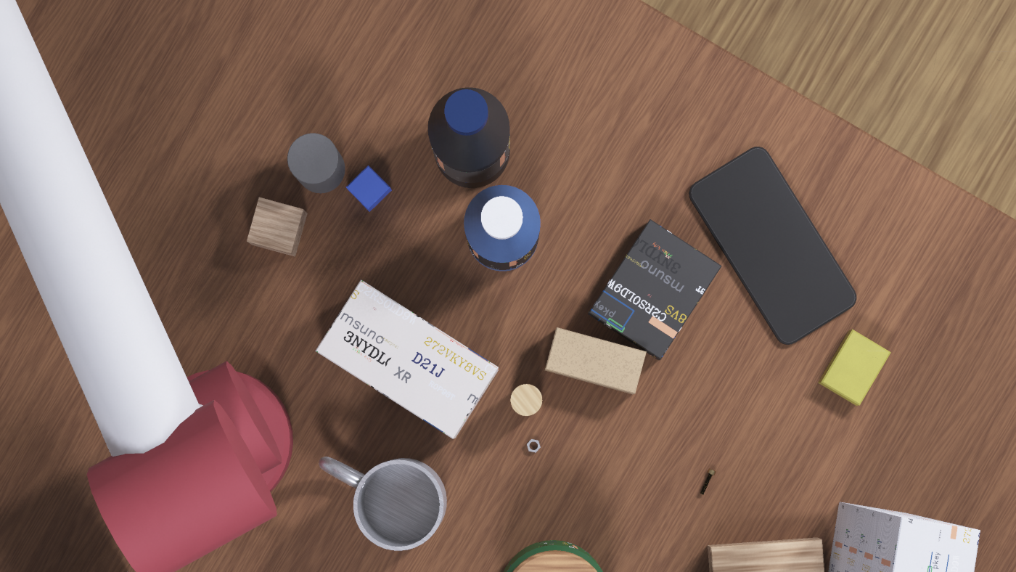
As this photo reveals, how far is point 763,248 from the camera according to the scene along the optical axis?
1.80 meters

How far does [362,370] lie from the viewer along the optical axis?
1.73 m

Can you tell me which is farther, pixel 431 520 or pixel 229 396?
pixel 431 520

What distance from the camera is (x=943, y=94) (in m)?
2.65

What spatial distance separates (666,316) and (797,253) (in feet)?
0.39

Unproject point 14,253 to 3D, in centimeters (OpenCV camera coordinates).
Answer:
(-38.9, -2.5, 181.1)

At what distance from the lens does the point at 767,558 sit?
1766 millimetres

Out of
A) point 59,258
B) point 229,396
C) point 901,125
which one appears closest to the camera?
point 59,258

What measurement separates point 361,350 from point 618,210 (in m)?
0.24

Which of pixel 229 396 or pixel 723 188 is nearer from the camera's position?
pixel 229 396

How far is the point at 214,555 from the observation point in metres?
1.80

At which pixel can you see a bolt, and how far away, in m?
(707, 480), 1.795 m

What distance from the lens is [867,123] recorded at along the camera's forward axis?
2.65m

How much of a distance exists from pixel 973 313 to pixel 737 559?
27.1 centimetres

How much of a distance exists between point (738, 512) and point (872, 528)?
19.6cm

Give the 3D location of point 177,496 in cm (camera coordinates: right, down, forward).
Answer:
(-20.5, 13.0, 142.3)

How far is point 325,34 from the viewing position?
5.972ft

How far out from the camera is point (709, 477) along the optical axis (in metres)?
1.79
